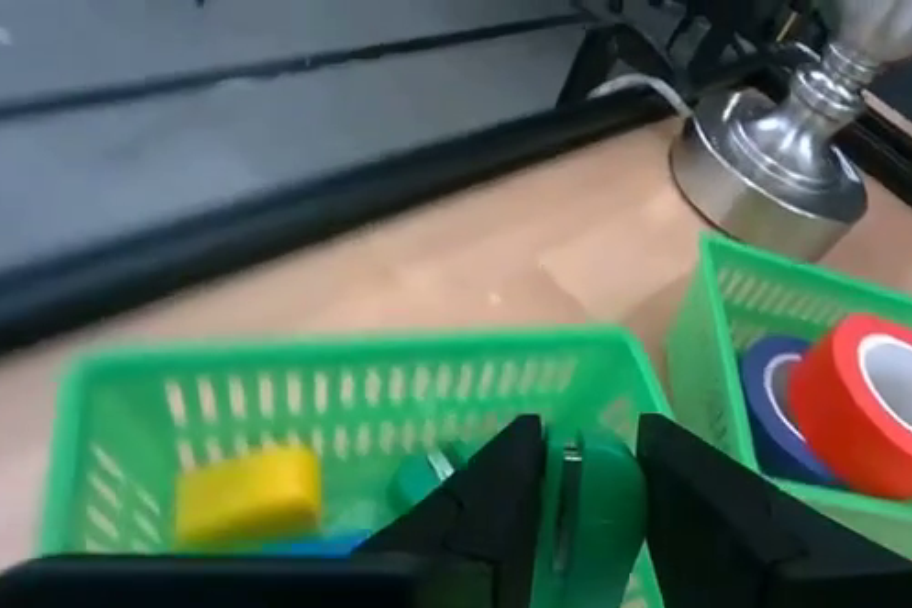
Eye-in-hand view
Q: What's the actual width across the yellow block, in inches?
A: Around 0.9 inches.
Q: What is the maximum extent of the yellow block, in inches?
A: Around 1.5 inches.
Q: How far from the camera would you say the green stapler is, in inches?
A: Around 3.5 inches.
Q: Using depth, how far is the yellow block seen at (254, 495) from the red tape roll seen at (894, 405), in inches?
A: Around 7.9 inches.
